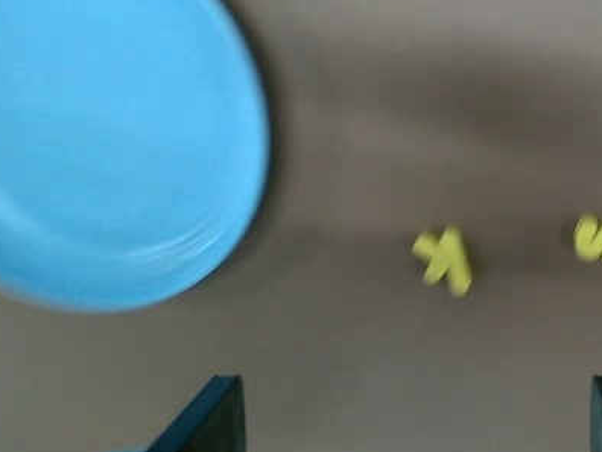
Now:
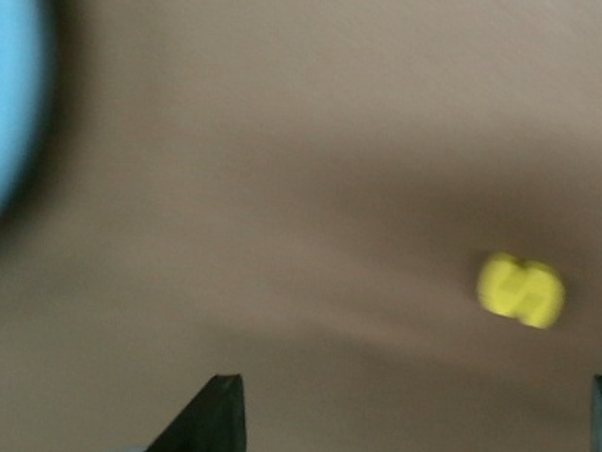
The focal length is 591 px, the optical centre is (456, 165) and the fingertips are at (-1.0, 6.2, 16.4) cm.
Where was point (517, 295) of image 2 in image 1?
[594, 243]
